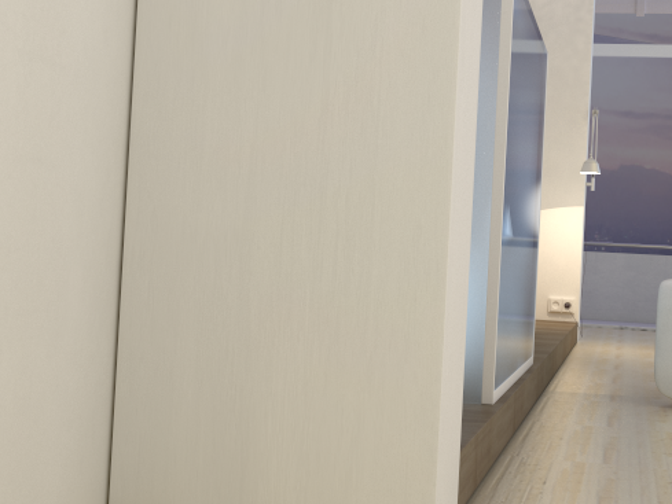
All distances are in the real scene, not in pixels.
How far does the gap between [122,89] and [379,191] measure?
607 millimetres

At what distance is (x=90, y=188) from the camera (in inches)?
99.1

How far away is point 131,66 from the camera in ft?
8.81

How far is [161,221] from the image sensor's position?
2656 mm

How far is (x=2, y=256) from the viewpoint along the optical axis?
2.18 m

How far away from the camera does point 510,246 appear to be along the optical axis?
13.6 feet

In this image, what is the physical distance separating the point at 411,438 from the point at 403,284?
1.04 feet

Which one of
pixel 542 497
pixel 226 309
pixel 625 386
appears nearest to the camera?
pixel 226 309

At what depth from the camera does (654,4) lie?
13128 millimetres

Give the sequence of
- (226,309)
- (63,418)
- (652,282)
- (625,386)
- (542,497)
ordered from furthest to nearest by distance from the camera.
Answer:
(652,282) → (625,386) → (542,497) → (226,309) → (63,418)

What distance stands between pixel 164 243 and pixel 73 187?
0.28 metres

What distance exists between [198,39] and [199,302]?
0.57 m

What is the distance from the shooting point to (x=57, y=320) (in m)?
2.41

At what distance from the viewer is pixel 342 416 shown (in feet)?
8.38

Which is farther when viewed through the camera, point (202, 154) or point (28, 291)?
point (202, 154)

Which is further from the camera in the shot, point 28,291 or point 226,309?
point 226,309

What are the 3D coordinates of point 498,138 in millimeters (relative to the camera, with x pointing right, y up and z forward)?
(510, 359, 3810)

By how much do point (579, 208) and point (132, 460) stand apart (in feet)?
24.5

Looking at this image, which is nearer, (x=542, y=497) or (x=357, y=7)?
(x=357, y=7)

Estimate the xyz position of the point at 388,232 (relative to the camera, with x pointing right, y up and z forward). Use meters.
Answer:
(0.11, 0.04, 2.54)

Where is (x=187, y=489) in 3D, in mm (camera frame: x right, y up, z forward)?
(-318, -509, 2634)

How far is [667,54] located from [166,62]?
33.5 feet

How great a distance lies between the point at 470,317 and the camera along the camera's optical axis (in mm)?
3830
